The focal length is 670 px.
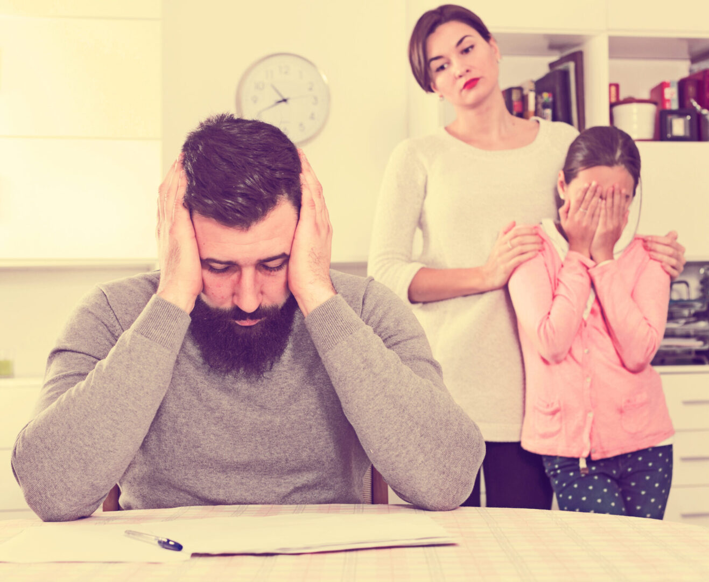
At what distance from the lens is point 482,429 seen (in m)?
1.53

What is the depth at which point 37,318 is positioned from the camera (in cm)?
275

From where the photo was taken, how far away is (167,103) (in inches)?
108

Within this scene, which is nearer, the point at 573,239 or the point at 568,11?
the point at 573,239

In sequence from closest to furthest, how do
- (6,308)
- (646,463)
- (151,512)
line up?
(151,512) → (646,463) → (6,308)

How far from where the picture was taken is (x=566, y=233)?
5.14ft

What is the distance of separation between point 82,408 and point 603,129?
50.6 inches

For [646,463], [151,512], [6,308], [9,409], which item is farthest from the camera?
[6,308]

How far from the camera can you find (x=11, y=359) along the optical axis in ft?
8.63

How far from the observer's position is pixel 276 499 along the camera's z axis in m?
1.06

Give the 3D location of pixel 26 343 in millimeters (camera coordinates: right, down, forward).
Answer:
(-1349, 216, 2738)

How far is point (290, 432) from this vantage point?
1093 millimetres

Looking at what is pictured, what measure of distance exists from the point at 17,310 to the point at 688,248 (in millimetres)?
2621

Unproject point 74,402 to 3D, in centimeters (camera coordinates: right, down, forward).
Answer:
(-38, 15, 91)

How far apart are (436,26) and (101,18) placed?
54.6 inches

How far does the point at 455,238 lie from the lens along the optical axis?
1646 millimetres

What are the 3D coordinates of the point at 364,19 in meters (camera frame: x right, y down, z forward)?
(0.04, -1.16, 2.85)

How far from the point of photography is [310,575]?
661mm

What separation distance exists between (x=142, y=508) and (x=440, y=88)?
1.24m

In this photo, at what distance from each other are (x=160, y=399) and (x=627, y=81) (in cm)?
243

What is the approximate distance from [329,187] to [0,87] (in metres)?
1.28

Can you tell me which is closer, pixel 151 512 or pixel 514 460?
pixel 151 512
